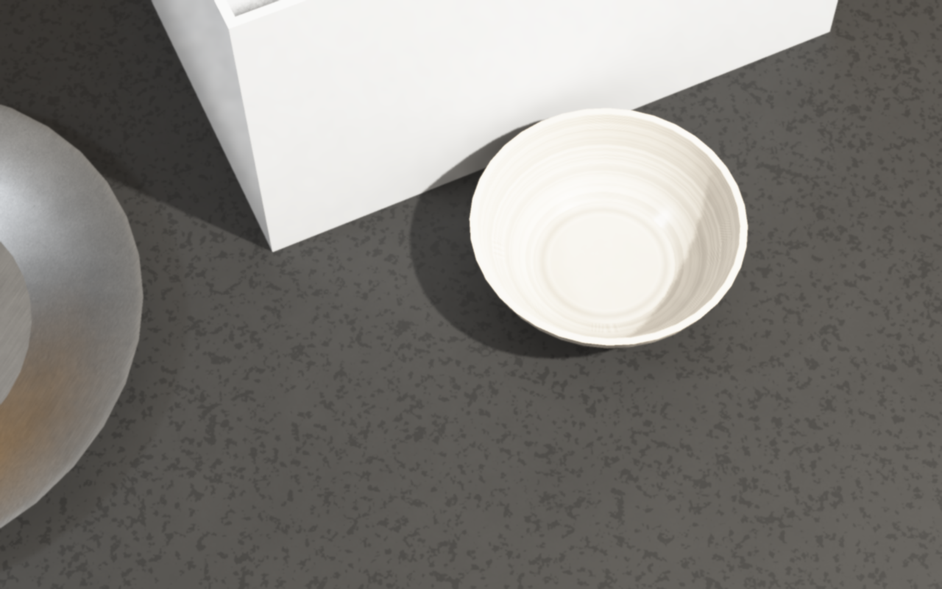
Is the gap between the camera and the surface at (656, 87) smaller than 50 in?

Yes.

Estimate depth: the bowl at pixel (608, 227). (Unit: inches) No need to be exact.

Measured from the camera, the bowl at pixel (608, 227) is 35 in away.

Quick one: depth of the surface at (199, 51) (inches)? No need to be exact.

Seen from the camera, the surface at (199, 51) lies at a depth of 33 in.

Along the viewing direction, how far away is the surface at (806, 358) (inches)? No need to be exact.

The camera is separated from the surface at (806, 358) by 33 in.

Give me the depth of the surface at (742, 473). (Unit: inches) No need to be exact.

The surface at (742, 473) lies at roughly 32 in from the camera.

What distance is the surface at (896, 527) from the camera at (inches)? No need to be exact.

Measured from the camera, the surface at (896, 527) is 32 in away.

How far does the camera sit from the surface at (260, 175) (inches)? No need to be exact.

The estimated depth of the surface at (260, 175) from the camera is 32 in.

